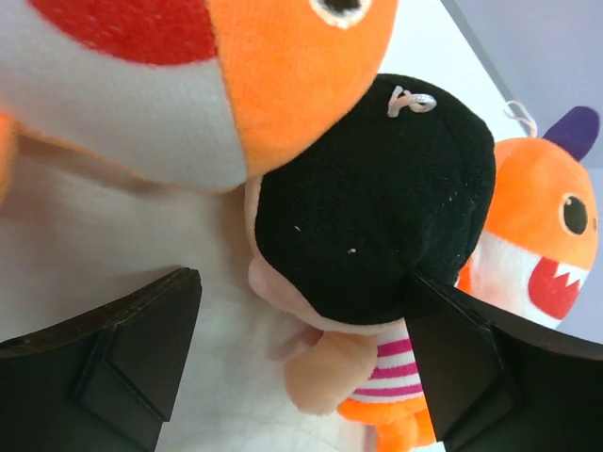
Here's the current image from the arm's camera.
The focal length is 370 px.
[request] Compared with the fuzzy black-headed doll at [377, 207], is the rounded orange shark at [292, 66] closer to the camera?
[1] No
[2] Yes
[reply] 2
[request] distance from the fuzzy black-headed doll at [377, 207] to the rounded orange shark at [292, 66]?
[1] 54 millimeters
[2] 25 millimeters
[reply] 1
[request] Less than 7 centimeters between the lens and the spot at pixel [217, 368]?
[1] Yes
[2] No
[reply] 2
